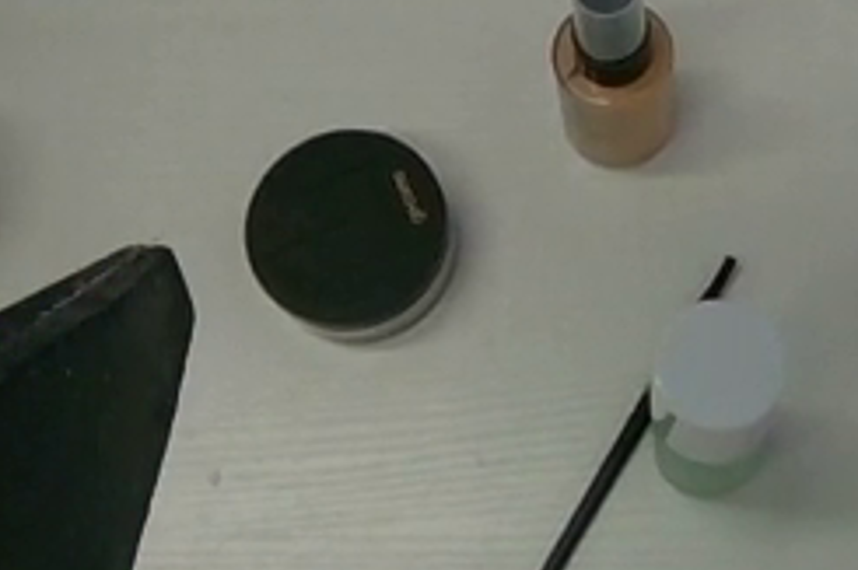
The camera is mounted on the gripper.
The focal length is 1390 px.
> Shifting my gaze from the tan bottle seen at 611,47 to the round black compact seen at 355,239 in this shot, do my eyes move right or left?
(1) right
(2) left
(2)
> To tow the tan bottle seen at 611,47 closer to the centre of the photo, which side of it should the rope be tied to, right or left?
(1) left
(2) right
(1)
> When a scanner sweeps this picture from top to bottom, does it reach the round black compact later than the tan bottle seen at 611,47?
(1) yes
(2) no
(1)
